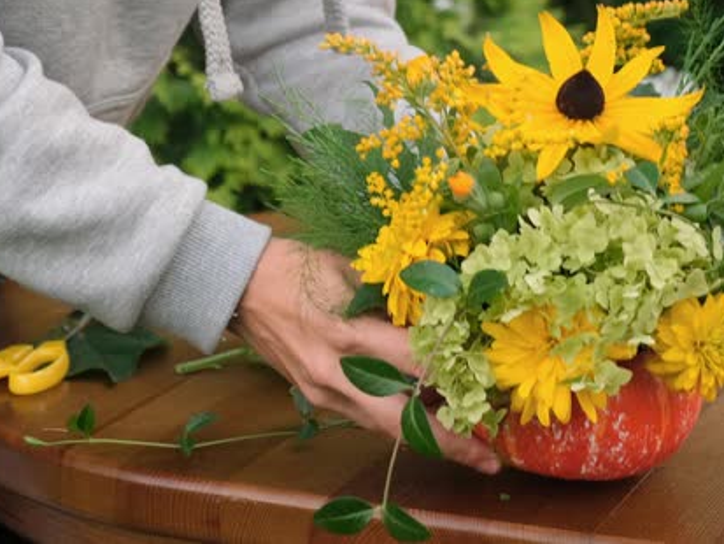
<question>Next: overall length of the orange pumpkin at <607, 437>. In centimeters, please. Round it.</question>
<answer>around 14 centimeters</answer>
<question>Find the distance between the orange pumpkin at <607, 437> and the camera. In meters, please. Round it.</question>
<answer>I'd say 1.46 meters.</answer>
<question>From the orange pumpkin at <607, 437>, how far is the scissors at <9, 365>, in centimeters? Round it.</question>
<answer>That's roughly 53 centimeters.</answer>
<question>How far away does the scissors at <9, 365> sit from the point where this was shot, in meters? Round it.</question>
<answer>1.74 meters.</answer>
